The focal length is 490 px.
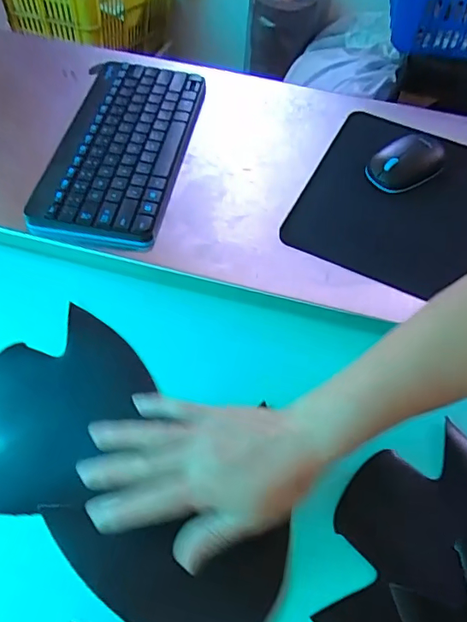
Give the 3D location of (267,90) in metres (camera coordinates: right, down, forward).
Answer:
(0.046, -0.304, 0.676)

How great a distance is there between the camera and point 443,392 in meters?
0.355

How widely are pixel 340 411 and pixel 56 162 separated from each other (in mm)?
408

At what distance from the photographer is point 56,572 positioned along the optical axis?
1.226ft

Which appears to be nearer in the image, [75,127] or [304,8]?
[75,127]

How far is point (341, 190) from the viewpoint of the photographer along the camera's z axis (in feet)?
1.857

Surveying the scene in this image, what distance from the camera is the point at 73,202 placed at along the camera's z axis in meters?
0.515

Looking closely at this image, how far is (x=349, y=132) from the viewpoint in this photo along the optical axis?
63.1 centimetres

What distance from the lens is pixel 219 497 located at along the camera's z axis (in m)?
0.347

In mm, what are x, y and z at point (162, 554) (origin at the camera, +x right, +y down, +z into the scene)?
(-54, 189, 380)

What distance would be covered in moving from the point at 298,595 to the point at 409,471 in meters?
0.137

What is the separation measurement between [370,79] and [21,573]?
1272 millimetres

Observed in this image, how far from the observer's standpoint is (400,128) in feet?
2.064

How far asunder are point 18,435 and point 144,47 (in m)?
1.511

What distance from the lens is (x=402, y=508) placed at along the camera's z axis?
40.8 cm

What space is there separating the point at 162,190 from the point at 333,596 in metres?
0.409

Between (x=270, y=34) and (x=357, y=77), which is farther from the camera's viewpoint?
(x=270, y=34)

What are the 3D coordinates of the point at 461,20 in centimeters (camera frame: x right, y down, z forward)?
(44.7, -57.1, 96.4)

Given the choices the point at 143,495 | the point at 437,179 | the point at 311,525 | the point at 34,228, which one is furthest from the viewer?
the point at 437,179

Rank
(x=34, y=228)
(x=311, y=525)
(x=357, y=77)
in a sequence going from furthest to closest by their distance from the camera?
(x=357, y=77) > (x=34, y=228) > (x=311, y=525)

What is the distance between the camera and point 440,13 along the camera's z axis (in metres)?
0.921

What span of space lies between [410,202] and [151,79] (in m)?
0.363

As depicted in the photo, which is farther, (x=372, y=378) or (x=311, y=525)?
(x=311, y=525)
